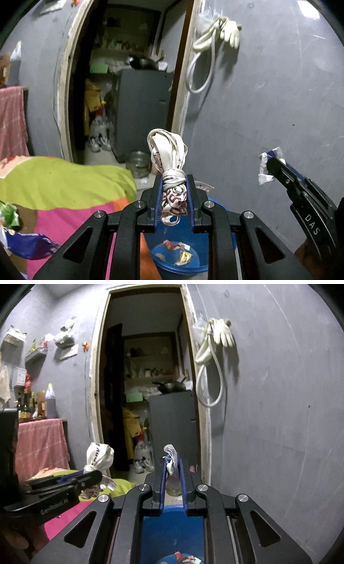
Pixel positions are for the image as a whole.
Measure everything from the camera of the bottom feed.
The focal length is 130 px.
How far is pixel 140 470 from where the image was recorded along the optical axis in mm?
1520

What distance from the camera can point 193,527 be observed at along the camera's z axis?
1.128 ft

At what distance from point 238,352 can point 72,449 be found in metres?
1.19

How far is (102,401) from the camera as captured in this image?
852 mm

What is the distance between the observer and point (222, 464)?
0.86m

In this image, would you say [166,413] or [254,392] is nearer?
[254,392]

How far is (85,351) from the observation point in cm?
67.6

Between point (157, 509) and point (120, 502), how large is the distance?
2.4 cm

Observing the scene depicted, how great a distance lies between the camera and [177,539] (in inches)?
14.24

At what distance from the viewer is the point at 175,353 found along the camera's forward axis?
6.312 ft

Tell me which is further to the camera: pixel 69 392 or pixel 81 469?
pixel 81 469

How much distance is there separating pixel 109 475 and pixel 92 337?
3.358 feet

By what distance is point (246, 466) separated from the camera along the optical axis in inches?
22.97

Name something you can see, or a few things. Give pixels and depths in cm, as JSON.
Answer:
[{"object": "blue bin", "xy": [172, 531], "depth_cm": 36.5}]

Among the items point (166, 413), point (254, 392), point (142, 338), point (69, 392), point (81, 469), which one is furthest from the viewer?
point (142, 338)

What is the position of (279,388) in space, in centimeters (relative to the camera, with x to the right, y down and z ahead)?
(38.7, -13.8, 33.5)

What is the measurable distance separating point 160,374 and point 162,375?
31mm

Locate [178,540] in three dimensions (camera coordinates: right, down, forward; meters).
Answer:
(0.030, 0.420, 0.360)
